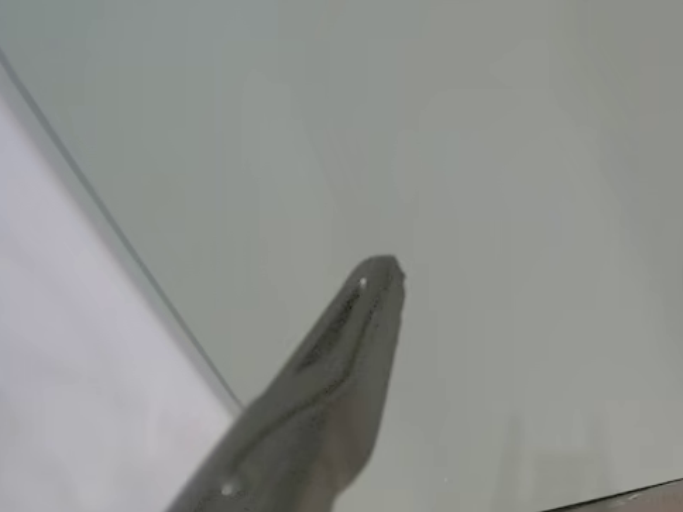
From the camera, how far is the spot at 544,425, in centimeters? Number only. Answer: 46.1
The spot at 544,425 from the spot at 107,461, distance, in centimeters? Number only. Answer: 28.2
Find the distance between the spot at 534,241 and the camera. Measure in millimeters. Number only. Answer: 369
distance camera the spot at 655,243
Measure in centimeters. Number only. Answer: 36.1
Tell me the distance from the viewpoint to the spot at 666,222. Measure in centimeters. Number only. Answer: 35.1
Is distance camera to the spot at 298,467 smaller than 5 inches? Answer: Yes
